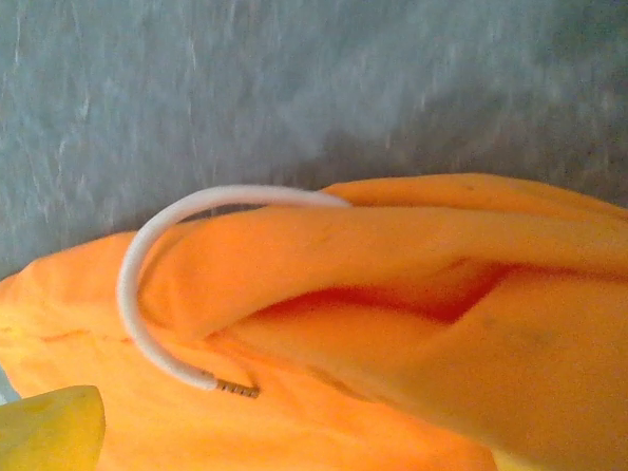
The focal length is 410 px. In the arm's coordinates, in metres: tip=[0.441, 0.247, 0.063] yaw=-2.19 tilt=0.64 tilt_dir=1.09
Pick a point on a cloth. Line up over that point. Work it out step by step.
Cloth: pixel (443, 316)
Where the gripper would land: (320, 377)
Error right in the image ≈ 0.021 m
Error up in the image ≈ 0.019 m
Image right, in the arm's axes = (cos(yaw), sin(yaw)) = (cos(-2.19), sin(-2.19)) = (-0.580, -0.814)
Image up, in the arm's axes = (-sin(yaw), cos(yaw)) = (0.814, -0.580)
Move = error right × image right + error up × image up = 0.021 × (-0.580, -0.814) + 0.019 × (0.814, -0.580) = (0.003, -0.028) m
Target = tip + move = (0.441, 0.247) + (0.003, -0.028) = (0.444, 0.219) m
Length of the move = √(0.003² + (-0.028)²) = 0.028 m
Lined up to begin with (within 0.02 m)? 0.028 ≥ 0.02, so no
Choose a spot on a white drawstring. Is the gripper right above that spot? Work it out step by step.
White drawstring: pixel (238, 194)
Where the gripper would land: (320, 377)
Error right in the image ≈ -0.041 m
Error up in the image ≈ 0.031 m
Image right, in the arm's axes = (cos(yaw), sin(yaw)) = (cos(-2.19), sin(-2.19)) = (-0.580, -0.814)
Image up, in the arm's axes = (-sin(yaw), cos(yaw)) = (0.814, -0.580)
Move = error right × image right + error up × image up = -0.041 × (-0.580, -0.814) + 0.031 × (0.814, -0.580) = (0.049, 0.015) m
Target = tip + move = (0.441, 0.247) + (0.049, 0.015) = (0.490, 0.262) m
Length of the move = √(0.049² + 0.015²) = 0.051 m
Lined up (within 0.02 m)? 0.051 ≥ 0.02, so no
